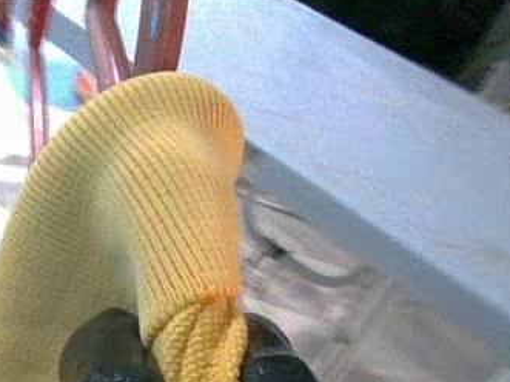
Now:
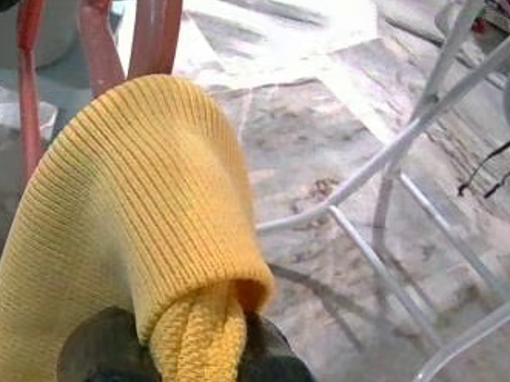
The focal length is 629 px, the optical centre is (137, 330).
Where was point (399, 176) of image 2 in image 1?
hidden
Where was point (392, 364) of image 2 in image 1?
out of view
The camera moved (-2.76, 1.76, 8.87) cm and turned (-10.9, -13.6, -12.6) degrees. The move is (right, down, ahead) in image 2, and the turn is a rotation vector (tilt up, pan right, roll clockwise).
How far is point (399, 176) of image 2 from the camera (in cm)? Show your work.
Same point in image 1: hidden, so can't triangulate
Estimated depth ≈ 121.9 cm
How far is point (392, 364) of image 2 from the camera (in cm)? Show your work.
Same point in image 1: out of view, so can't triangulate
Estimated depth ≈ 115.0 cm
